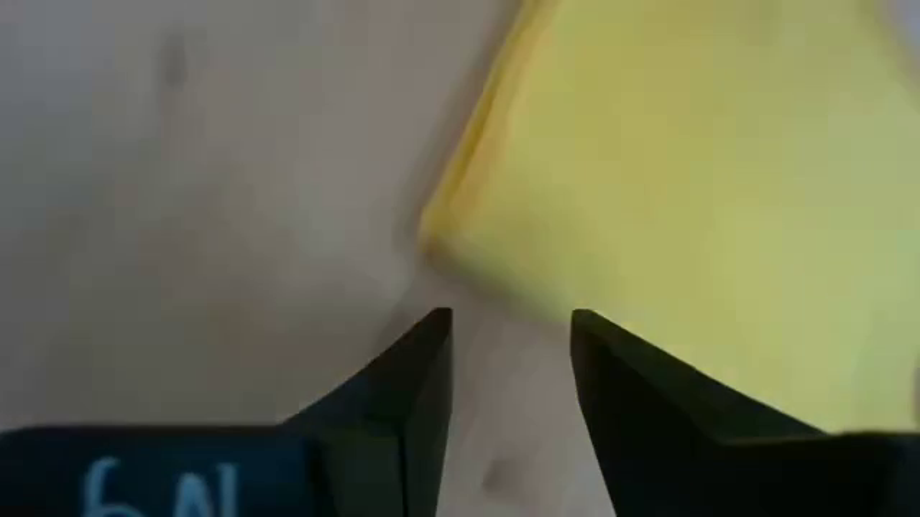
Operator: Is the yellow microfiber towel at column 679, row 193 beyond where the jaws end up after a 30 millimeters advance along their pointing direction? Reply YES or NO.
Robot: YES.
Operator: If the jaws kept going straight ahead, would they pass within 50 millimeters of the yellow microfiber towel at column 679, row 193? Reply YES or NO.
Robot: NO.
